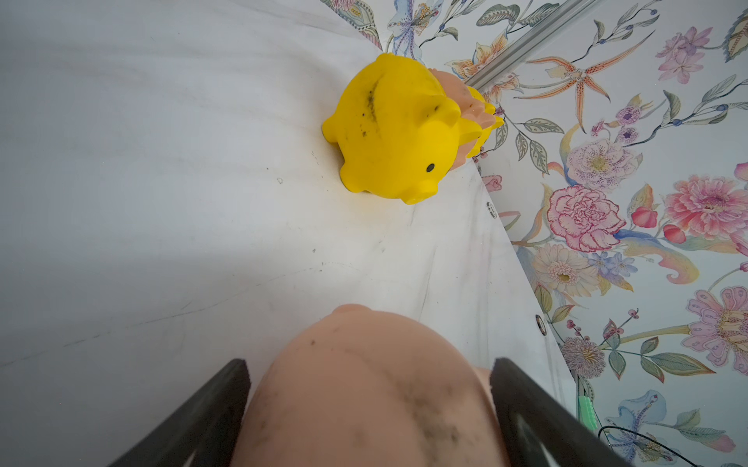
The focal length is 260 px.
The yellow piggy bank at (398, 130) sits 5.9 inches from the gripper's fingertips.
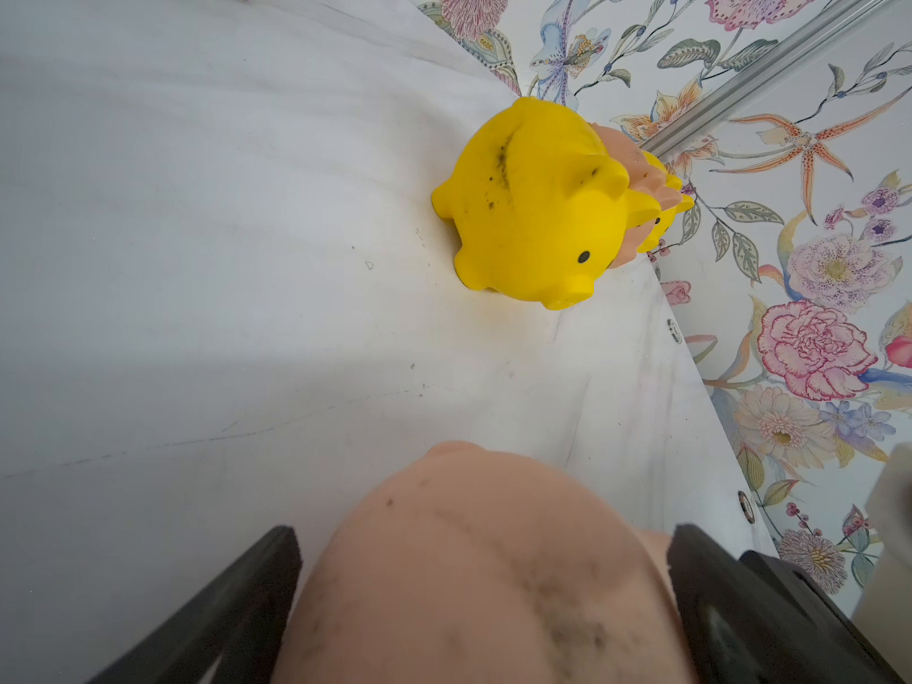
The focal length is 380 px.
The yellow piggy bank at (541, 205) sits 5.9 inches from the gripper's fingertips.
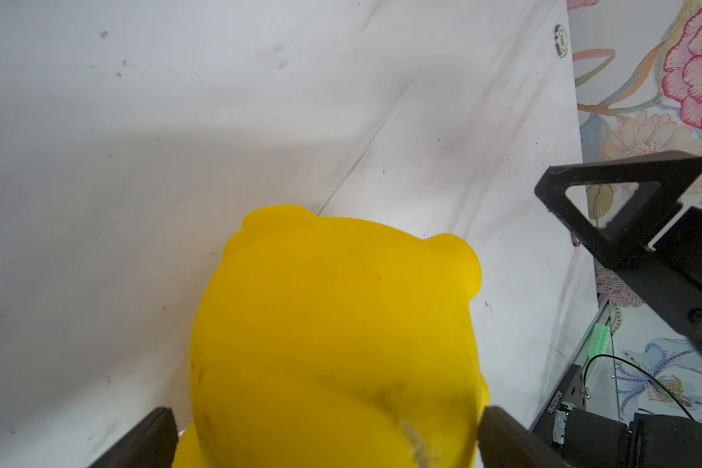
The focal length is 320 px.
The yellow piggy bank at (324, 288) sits 1.6 inches from the gripper's fingertips.
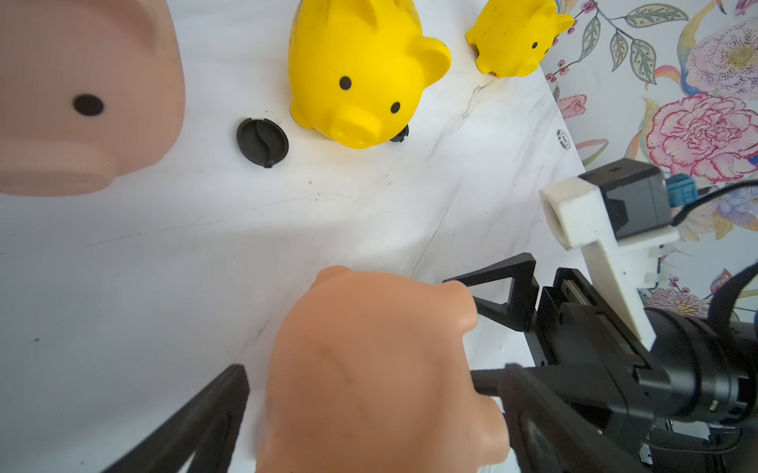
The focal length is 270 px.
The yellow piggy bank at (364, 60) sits 6.1 inches from the gripper's fingertips.
